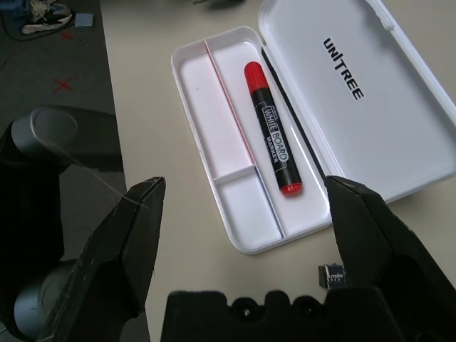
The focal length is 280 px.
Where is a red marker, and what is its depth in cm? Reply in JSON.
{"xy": [287, 176], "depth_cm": 21.5}
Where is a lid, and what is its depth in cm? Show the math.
Pixel: (375, 114)
Endpoints: (298, 119), (419, 55)
Span in the image = sqrt((419 - 298)^2 + (119 - 55)^2) = 137 px
Actual span ≈ 9.3 cm
Distance from the camera = focal length * actual span / span in the image = 280 * 9.3 / 137 = 19.0 cm
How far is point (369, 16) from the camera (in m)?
0.18
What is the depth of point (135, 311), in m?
0.09
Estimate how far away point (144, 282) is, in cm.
9.2
